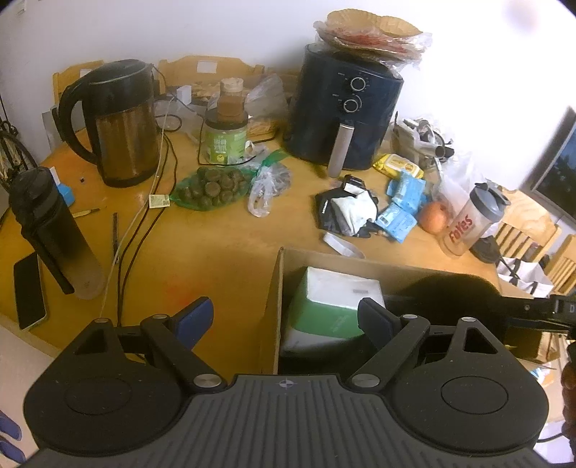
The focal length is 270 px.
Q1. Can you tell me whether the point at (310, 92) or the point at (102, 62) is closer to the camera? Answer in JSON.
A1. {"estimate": "point at (310, 92)"}

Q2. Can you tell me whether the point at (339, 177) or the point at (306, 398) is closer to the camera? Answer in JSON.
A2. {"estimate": "point at (306, 398)"}

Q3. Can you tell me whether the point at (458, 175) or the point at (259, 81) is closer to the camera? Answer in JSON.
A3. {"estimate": "point at (458, 175)"}

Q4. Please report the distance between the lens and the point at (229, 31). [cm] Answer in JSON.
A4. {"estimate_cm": 67.7}

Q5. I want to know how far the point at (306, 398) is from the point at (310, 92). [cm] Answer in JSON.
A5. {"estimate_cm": 58.0}

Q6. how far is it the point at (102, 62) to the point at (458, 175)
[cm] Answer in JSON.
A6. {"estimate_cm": 133.2}

